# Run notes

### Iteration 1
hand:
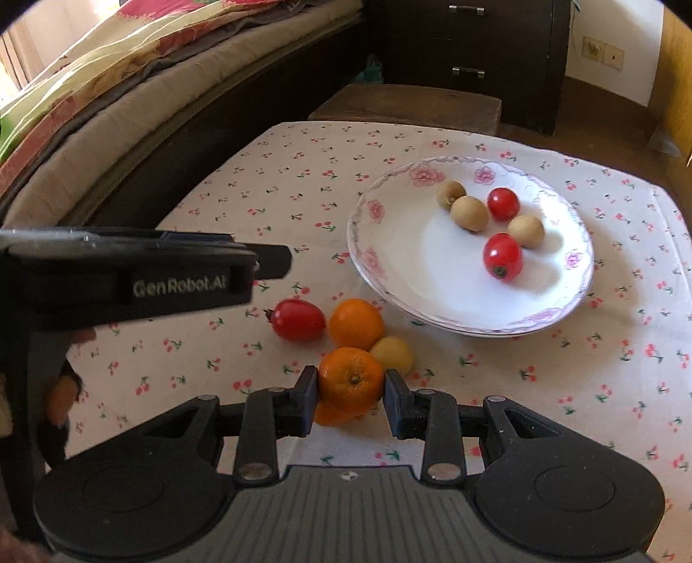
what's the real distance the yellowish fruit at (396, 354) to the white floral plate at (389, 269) 7.0 centimeters.

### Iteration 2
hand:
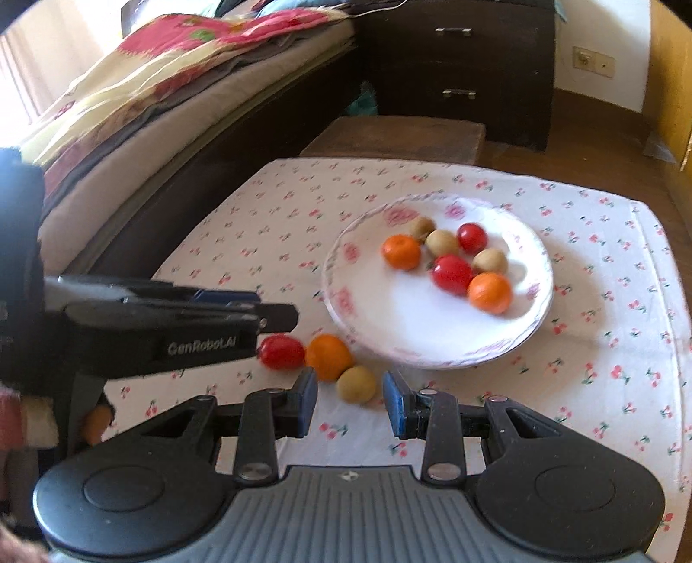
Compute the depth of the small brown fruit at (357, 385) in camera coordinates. 20.8 centimeters.
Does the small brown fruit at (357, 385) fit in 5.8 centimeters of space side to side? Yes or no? Yes.
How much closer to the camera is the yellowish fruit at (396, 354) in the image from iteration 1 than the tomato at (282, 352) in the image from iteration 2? 5.5 centimeters.
